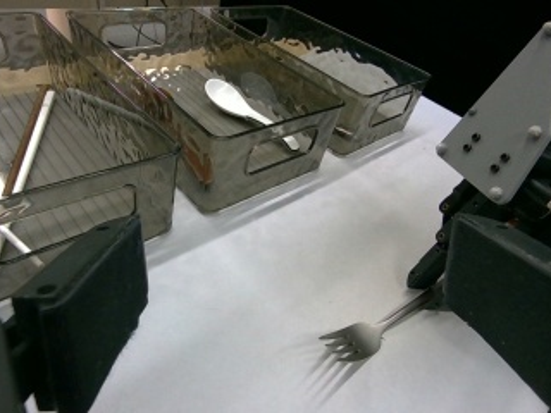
**Estimate the extra distance from the camera to the spot at pixel (362, 219) compared with the spot at pixel (465, 181). (in centimeters) Digits only.**
8.4

**Going by depth from the camera, is the spot at pixel (231, 105) the nearer one relative to the spot at pixel (498, 183)?**
no

**What's the distance to the spot at pixel (546, 140) from the camera position? (in centimeters) Digits only.**
19.0

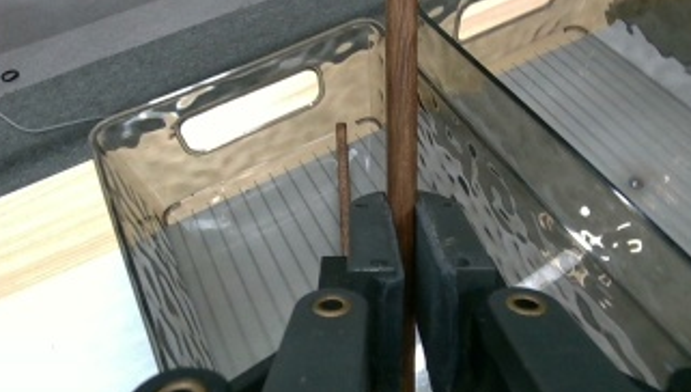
**Estimate the extra distance from the camera to the spot at pixel (196, 80) compared with the spot at pixel (590, 33). (in centimeters) Digits only.**
103.6

**Going by depth from the camera, is the spot at pixel (577, 57) the nearer one relative to the spot at pixel (235, 313)?**
no

**What's the distance to the spot at pixel (11, 80) from the camera position? (in centimeters) Digits only.**
143.8

